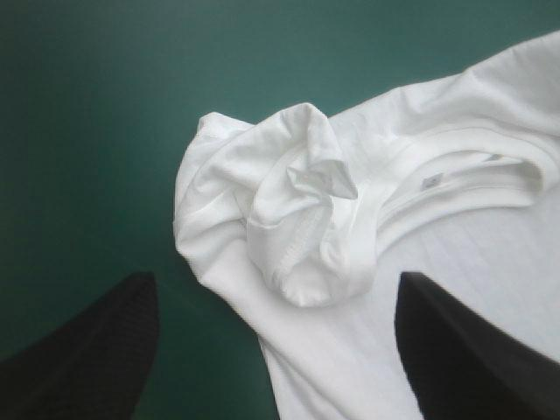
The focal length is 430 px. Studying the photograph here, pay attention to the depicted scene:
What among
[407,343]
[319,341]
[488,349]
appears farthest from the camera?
[319,341]

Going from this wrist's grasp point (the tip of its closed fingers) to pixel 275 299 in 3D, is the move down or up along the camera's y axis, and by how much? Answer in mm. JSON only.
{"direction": "down", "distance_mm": 52}

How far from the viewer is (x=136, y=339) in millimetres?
103

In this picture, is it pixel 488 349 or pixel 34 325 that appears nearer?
pixel 488 349

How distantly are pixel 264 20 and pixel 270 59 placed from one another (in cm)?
3.7

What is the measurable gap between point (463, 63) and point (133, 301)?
37.9 cm

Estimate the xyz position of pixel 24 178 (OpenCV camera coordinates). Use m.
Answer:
(-0.200, -0.008, 0.346)

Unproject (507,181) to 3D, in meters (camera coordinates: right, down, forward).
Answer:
(0.190, -0.006, 0.359)

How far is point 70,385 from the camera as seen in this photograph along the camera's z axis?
7.3 cm

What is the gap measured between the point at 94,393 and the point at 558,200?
1.272 ft

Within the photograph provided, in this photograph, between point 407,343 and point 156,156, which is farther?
point 156,156

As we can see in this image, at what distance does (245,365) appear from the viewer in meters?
0.327

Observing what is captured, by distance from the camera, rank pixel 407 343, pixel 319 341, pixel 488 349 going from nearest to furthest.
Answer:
pixel 488 349 → pixel 407 343 → pixel 319 341

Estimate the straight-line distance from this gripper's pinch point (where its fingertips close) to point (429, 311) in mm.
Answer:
40

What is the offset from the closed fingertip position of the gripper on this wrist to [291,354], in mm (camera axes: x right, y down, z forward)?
(10, 89, 193)

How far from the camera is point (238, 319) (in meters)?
0.334

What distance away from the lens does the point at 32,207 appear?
342mm

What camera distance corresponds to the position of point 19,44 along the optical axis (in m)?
0.368

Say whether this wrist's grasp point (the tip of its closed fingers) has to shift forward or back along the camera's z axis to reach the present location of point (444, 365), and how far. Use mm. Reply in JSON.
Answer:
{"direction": "back", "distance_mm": 29}

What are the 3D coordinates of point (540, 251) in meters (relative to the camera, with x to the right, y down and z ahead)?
(0.212, 0.051, 0.351)

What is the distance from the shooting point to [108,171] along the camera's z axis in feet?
1.152

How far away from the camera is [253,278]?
1.077 feet

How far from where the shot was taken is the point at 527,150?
351mm

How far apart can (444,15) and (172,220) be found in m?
0.304

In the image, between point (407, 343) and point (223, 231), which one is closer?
point (407, 343)

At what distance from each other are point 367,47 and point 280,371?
280 millimetres

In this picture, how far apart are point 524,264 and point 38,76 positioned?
16.69 inches
